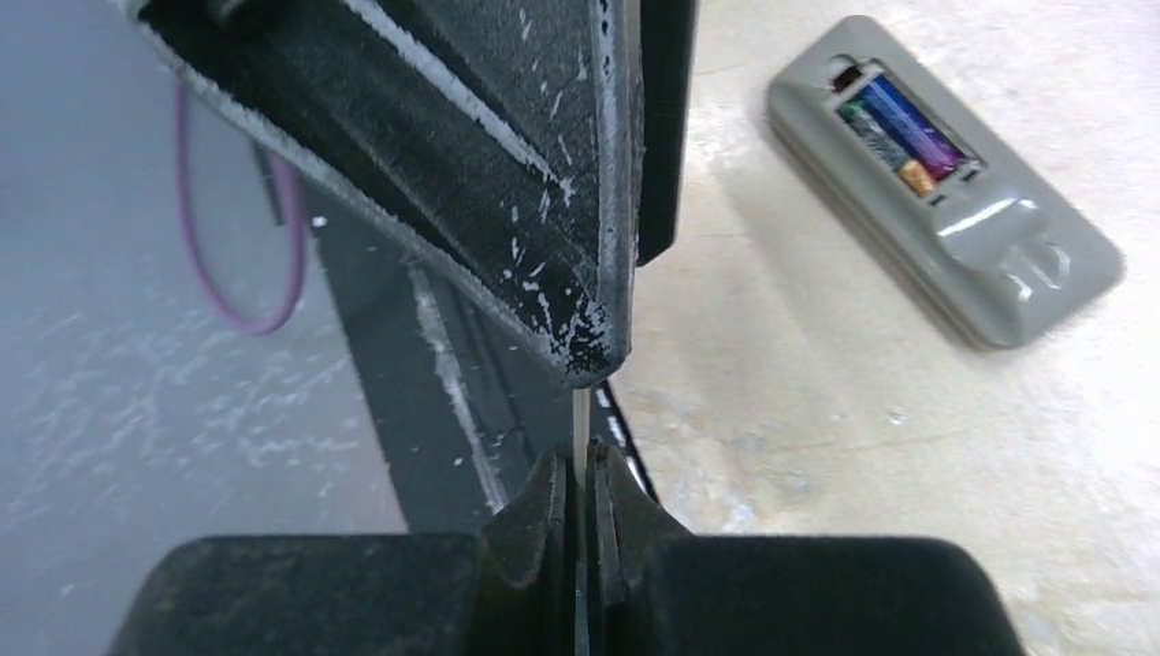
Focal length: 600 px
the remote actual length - 0.129 metres
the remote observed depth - 0.199 metres
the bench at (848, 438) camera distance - 0.225 metres
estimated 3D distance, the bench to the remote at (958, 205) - 0.091 metres
